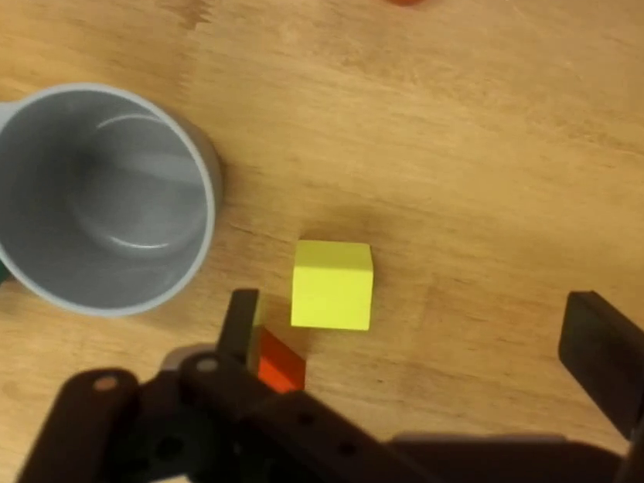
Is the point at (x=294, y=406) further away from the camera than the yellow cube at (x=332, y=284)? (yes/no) No
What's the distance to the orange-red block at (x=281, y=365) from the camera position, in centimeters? 25.7 cm
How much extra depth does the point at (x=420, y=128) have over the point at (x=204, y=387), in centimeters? 14.7 cm
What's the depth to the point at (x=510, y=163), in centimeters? 25.8 cm
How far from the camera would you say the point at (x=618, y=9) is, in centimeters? 24.2 cm
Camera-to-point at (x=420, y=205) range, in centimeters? 26.3 cm
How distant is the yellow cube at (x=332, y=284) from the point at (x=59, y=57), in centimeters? 15.5 cm
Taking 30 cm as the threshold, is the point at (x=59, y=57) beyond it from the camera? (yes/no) No
